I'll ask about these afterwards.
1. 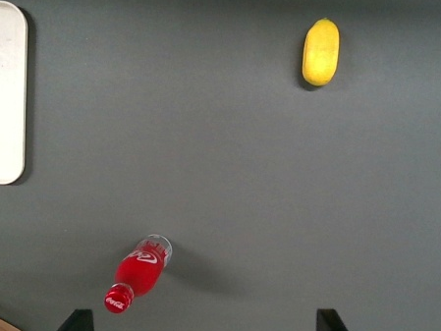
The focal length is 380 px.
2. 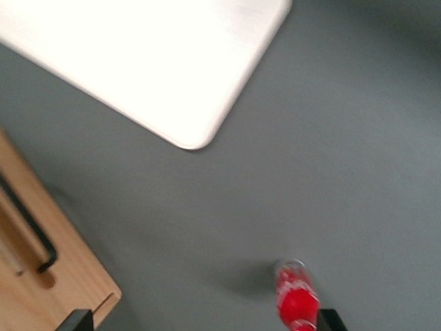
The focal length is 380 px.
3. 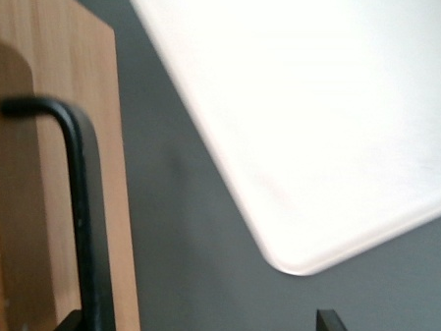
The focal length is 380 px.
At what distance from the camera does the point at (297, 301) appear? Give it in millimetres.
389 mm
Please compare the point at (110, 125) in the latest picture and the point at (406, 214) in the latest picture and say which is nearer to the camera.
the point at (110, 125) in the latest picture
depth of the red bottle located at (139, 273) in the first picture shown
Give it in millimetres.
440 mm
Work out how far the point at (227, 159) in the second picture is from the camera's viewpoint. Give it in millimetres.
556 mm
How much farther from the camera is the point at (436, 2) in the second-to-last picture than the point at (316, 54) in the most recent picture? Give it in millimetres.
133 mm
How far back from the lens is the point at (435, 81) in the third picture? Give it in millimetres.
356 mm
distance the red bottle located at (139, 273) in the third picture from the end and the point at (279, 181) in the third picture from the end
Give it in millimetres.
249 mm
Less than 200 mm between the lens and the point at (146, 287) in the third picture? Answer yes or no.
no
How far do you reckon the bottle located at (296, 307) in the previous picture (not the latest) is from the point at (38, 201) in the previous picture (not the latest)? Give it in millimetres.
389 mm
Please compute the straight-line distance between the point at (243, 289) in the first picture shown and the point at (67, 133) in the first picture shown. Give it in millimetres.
363 mm
